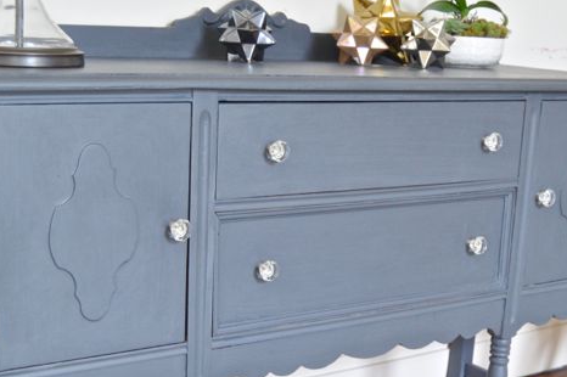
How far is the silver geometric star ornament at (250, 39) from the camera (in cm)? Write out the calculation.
Opposite edges: (218, 40), (275, 40)
Physical size: about 11.7 cm
Size in the image = 275 - 218 = 57 px
Focal length: about 1010 px
Depth = focal length * physical size / size in the image = 1010 * 11.7 / 57 = 207.3 cm
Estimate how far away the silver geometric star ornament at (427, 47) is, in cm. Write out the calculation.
Opposite edges: (402, 45), (451, 45)
Physical size: about 10.7 cm
Size in the image = 451 - 402 = 49 px
Depth = focal length * physical size / size in the image = 1010 * 10.7 / 49 = 220.6 cm
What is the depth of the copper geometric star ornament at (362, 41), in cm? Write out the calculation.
Opposite edges: (336, 45), (388, 45)
Physical size: about 11.6 cm
Size in the image = 388 - 336 = 52 px
Depth = focal length * physical size / size in the image = 1010 * 11.6 / 52 = 225.3 cm
